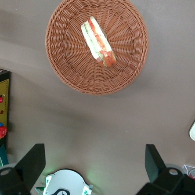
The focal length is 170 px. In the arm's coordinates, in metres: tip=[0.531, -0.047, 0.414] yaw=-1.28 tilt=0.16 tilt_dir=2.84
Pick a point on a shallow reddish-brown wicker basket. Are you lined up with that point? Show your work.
Shallow reddish-brown wicker basket: at (73, 56)
Going straight down, the gripper lands at: (115, 71)
Gap right in the image ~ -0.133 m
Gap up in the image ~ 0.048 m
Image right, in the arm's axes = (cos(yaw), sin(yaw)) = (cos(-1.28), sin(-1.28)) = (0.287, -0.958)
Image up, in the arm's axes = (-sin(yaw), cos(yaw)) = (0.958, 0.287)
Move = gap right * image right + gap up * image up = -0.133 * (0.287, -0.958) + 0.048 * (0.958, 0.287) = (0.008, 0.141) m
Goal = tip + move = (0.531, -0.047) + (0.008, 0.141) = (0.539, 0.094) m
Distance to move = sqrt(0.008**2 + 0.141**2) = 0.141 m
Lined up (within 0.02 m)? 0.141 >= 0.02, so no
